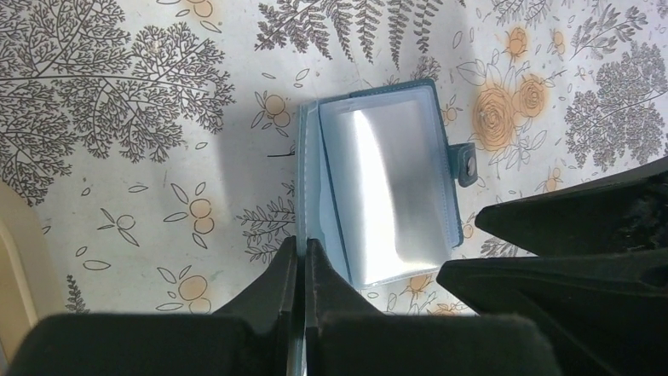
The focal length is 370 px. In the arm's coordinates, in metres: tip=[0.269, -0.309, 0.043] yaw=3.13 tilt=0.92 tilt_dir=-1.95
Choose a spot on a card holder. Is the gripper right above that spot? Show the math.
Card holder: pixel (380, 166)
Going straight down, the gripper lands at: (272, 233)
Error right in the image ≈ 0.051 m
Error up in the image ≈ 0.034 m
Image right, in the arm's axes = (cos(yaw), sin(yaw)) = (cos(3.13), sin(3.13)) = (-1.000, 0.012)
Image up, in the arm's axes = (-sin(yaw), cos(yaw)) = (-0.012, -1.000)
Move = error right * image right + error up * image up = 0.051 * (-1.000, 0.012) + 0.034 * (-0.012, -1.000) = (-0.051, -0.033) m
New position = tip + move = (0.269, -0.309) + (-0.051, -0.033) = (0.218, -0.342) m
Distance to move = sqrt((-0.051)^2 + (-0.033)^2) = 0.061 m
Lined up (within 0.02 m)? 0.061 >= 0.02, so no
